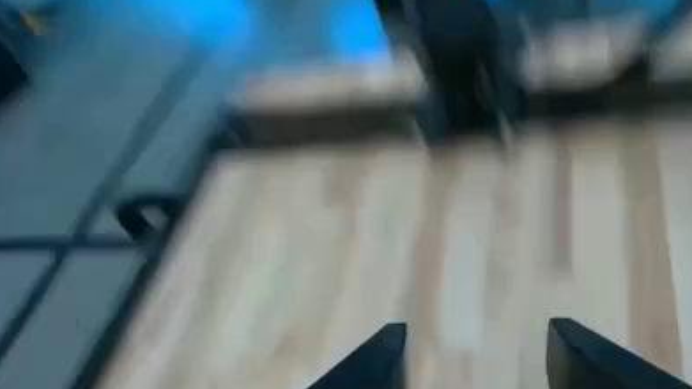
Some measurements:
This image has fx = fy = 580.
What's the distance to pixel column 207, row 241 from the camera position, in m?
=> roughly 0.728 metres
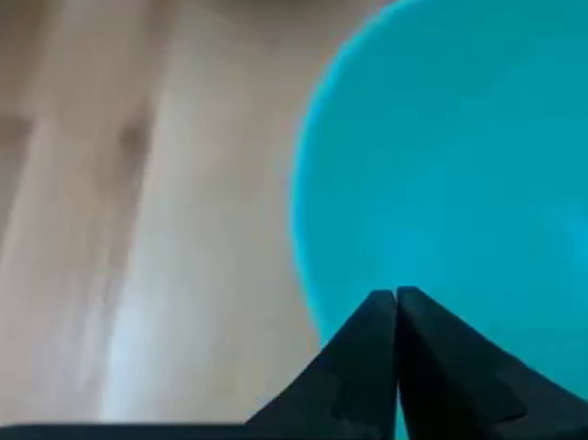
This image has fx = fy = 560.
What's the distance to pixel column 352, row 118 from the camera position, in m?
=> roughly 0.163 metres
